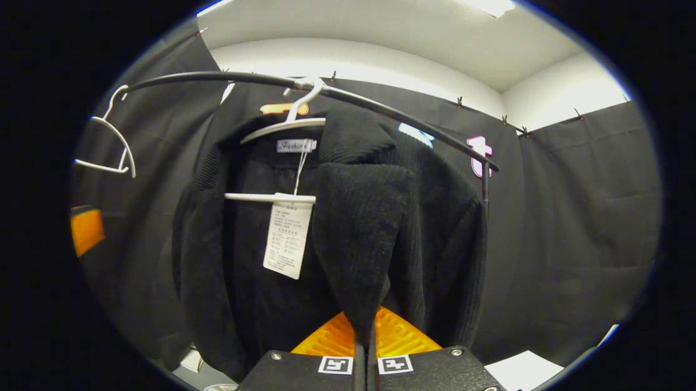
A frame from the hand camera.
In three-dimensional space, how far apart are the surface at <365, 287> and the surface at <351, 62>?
About 212.4 centimetres
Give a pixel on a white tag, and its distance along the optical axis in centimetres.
<288, 239>, 21.1 centimetres
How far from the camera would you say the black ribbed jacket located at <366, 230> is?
About 10.6 centimetres
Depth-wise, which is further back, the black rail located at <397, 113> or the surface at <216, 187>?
The black rail located at <397, 113>
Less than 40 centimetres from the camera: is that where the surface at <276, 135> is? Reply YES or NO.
YES
